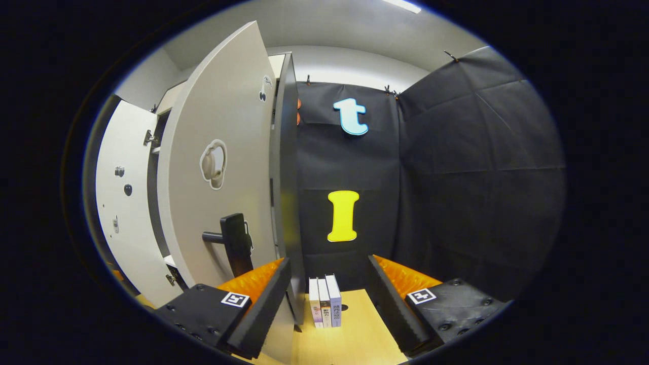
farthest of pixel x=345, y=112 and pixel x=276, y=249: Pixel x=345, y=112
farthest of pixel x=339, y=218 and pixel x=460, y=188: Pixel x=339, y=218
depth to pixel x=322, y=120: 77.9 cm
depth to pixel x=337, y=71: 88.8 cm
estimated depth of pixel x=356, y=234: 78.1 cm
pixel x=460, y=188 / pixel x=356, y=234 distance: 54.8 cm
